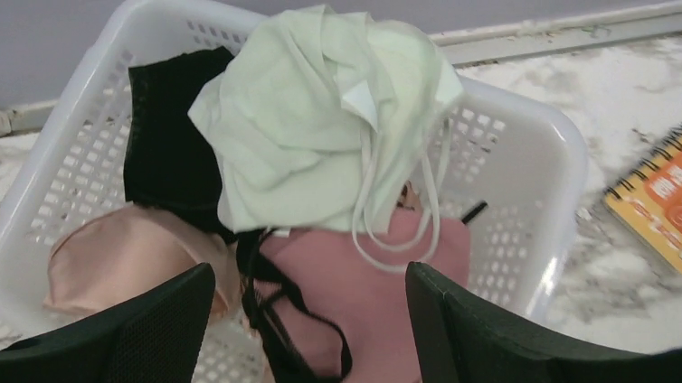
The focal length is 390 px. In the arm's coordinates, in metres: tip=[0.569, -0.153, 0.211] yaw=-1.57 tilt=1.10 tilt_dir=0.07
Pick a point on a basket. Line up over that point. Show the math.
Basket: at (517, 164)
Going straight down, the gripper lands at: (341, 287)
Gap right in the picture ≈ 0.119 m
Gap up in the picture ≈ 0.078 m
Picture right, in the arm's axes = (cos(yaw), sin(yaw)) = (cos(-1.57), sin(-1.57)) = (0.001, -1.000)
Picture up, in the arm's axes = (-sin(yaw), cos(yaw)) = (1.000, 0.001)
Move = gap right × picture right + gap up × picture up = 0.119 × (0.001, -1.000) + 0.078 × (1.000, 0.001) = (0.078, -0.119) m
New position = tip + move = (0.569, -0.153) + (0.078, -0.119) = (0.647, -0.272) m
Length of the move = √(0.078² + (-0.119)²) = 0.142 m
Already lined up (within 0.02 m)? 0.142 ≥ 0.02, so no
